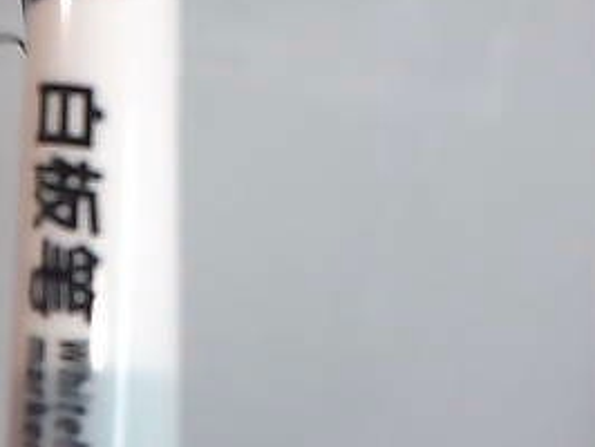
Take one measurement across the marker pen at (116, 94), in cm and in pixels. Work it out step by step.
Physical span ≈ 1.4 cm
Edge pixels: (31, 92), (179, 97)
Span in the image = √((179 − 31)² + (97 − 92)²) = 148 px
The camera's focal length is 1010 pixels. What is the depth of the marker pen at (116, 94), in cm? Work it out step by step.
Distance from the camera = focal length × physical span / span in the image = 1010 × 1.4 / 148 = 9.6 cm
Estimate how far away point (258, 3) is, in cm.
41.4
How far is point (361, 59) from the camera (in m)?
0.416
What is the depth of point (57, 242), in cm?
8.7
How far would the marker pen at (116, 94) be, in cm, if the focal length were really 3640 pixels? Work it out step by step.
Distance from the camera = focal length × physical span / span in the image = 3640 × 1.4 / 148 = 34.4 cm
